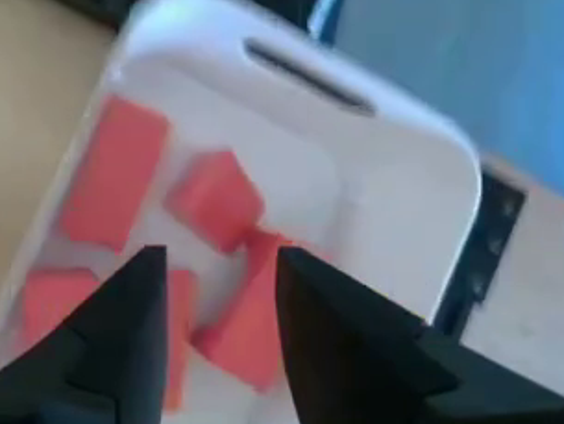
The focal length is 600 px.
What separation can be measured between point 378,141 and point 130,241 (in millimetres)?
111

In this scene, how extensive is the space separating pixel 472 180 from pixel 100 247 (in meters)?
0.147

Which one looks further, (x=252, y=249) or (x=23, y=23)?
(x=252, y=249)

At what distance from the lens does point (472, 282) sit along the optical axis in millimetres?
337

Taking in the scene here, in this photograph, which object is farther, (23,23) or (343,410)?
(23,23)

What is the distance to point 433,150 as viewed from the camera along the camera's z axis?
243mm

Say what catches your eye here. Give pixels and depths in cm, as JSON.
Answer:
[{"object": "white tray", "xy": [380, 134], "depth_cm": 25.3}]

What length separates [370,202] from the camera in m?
0.283

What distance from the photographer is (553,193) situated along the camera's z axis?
0.361 m

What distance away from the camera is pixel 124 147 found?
23.8 cm

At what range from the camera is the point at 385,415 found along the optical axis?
0.070 meters

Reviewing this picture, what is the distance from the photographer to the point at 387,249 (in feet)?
0.861

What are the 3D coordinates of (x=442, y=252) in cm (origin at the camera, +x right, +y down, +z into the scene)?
(5.8, 1.5, 24.4)

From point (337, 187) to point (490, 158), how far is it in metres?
0.097

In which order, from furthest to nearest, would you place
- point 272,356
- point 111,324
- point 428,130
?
1. point 272,356
2. point 428,130
3. point 111,324

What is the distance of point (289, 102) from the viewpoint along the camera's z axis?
26.5 centimetres

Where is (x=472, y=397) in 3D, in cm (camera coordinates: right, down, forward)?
(1.8, 1.8, 6.6)

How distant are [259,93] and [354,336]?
199 mm
